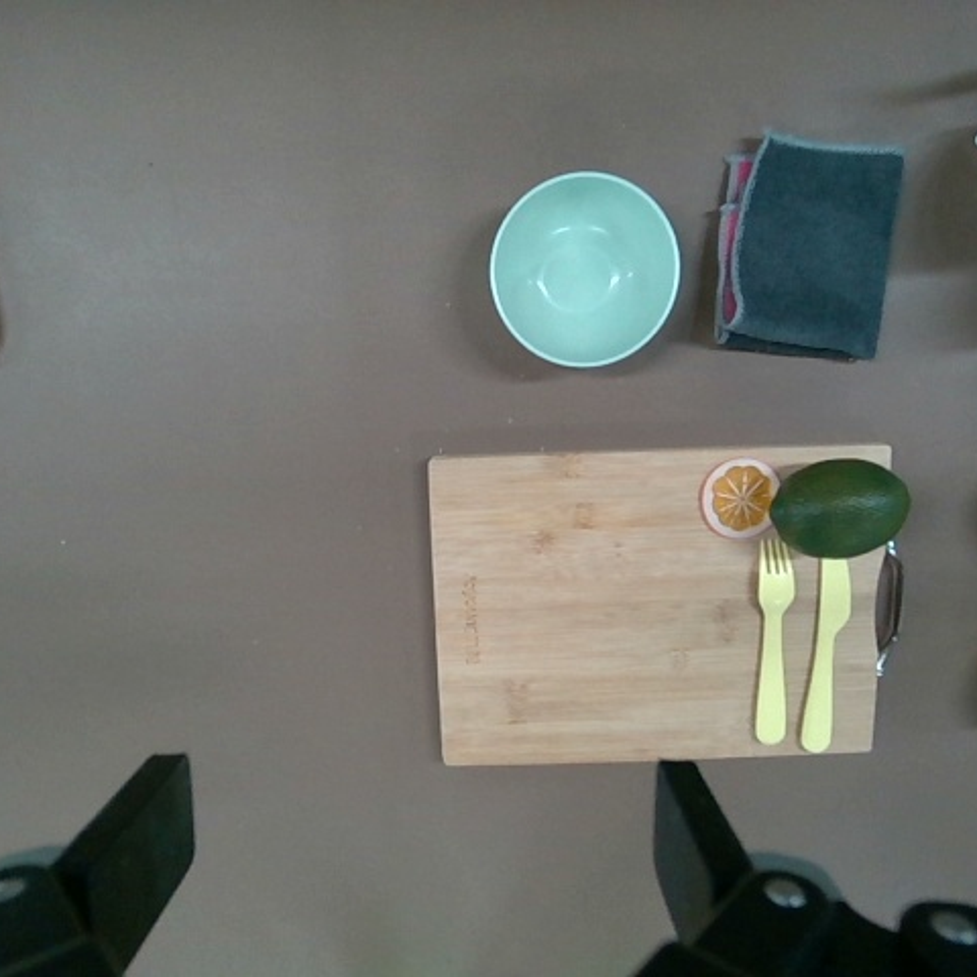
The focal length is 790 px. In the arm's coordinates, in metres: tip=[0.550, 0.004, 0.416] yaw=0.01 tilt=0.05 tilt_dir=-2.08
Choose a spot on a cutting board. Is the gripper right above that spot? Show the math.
Cutting board: at (597, 619)
Spot straight below the gripper: (475, 486)
Gap right in the picture ≈ 0.088 m
Gap up in the picture ≈ -0.101 m
Picture right, in the arm's axes = (cos(yaw), sin(yaw)) = (cos(0.01), sin(0.01)) = (1.000, 0.010)
Picture up, in the arm's axes = (-sin(yaw), cos(yaw)) = (-0.010, 1.000)
Move = gap right × picture right + gap up × picture up = 0.088 × (1.000, 0.010) + (-0.101) × (-0.010, 1.000) = (0.089, -0.100) m
Goal = tip + move = (0.550, 0.004) + (0.089, -0.100) = (0.639, -0.096) m
Distance to move = √(0.089² + (-0.100)²) = 0.134 m
Lined up (within 0.02 m)? 0.134 ≥ 0.02, so no
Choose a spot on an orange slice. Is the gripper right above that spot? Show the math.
Orange slice: at (737, 489)
Spot straight below the gripper: (475, 486)
Gap right in the picture ≈ 0.186 m
Gap up in the picture ≈ -0.003 m
Picture right, in the arm's axes = (cos(yaw), sin(yaw)) = (cos(0.01), sin(0.01)) = (1.000, 0.010)
Picture up, in the arm's axes = (-sin(yaw), cos(yaw)) = (-0.010, 1.000)
Move = gap right × picture right + gap up × picture up = 0.186 × (1.000, 0.010) + (-0.003) × (-0.010, 1.000) = (0.186, -0.001) m
Goal = tip + move = (0.550, 0.004) + (0.186, -0.001) = (0.736, 0.003) m
Distance to move = √(0.186² + (-0.001)²) = 0.186 m
Lined up (within 0.02 m)? 0.186 ≥ 0.02, so no
